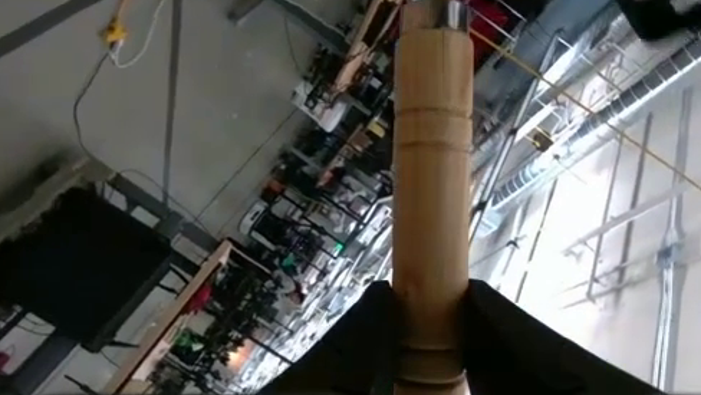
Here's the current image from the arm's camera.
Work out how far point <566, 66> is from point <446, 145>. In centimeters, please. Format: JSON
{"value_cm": 561.0}
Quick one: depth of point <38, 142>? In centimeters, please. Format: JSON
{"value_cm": 203.6}
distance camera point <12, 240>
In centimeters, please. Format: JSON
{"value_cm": 208.2}
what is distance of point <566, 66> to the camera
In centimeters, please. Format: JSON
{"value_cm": 498.7}
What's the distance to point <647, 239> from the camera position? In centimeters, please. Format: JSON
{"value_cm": 327.0}
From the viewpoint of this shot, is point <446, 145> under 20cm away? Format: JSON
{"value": true}
